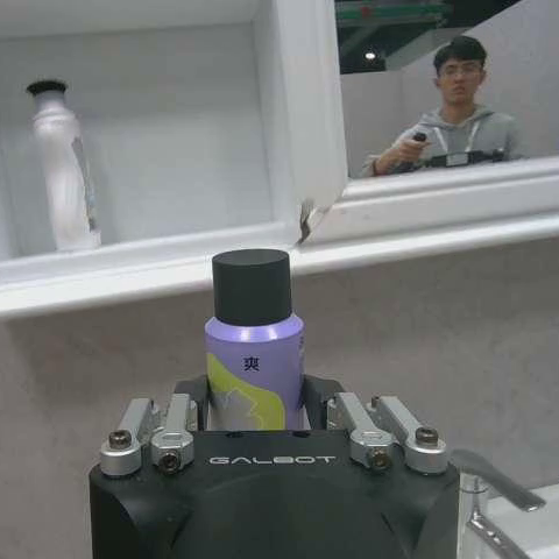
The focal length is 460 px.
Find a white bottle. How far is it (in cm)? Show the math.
Location: (54, 122)
Endpoints: (49, 80), (80, 248)
Apparent size = √((80 − 49)² + (248 − 80)²) = 171 px
True size ≈ 14.3 cm
Depth = focal length × true size / apparent size = 460 × 14.3 / 171 = 38.5 cm
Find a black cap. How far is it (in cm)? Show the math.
Location: (250, 278)
Endpoints: (214, 289), (289, 285)
Apparent size = √((289 − 214)² + (289 − 285)²) = 75 px
True size ≈ 3.2 cm
Depth = focal length × true size / apparent size = 460 × 3.2 / 75 = 19.6 cm
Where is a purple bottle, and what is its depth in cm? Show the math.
Location: (253, 334)
Endpoints: (206, 340), (303, 338)
Apparent size = √((303 − 206)² + (340 − 338)²) = 97 px
True size ≈ 4.2 cm
Depth = focal length × true size / apparent size = 460 × 4.2 / 97 = 19.9 cm
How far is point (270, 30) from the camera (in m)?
0.393
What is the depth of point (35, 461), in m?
0.500
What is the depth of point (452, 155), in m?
0.432
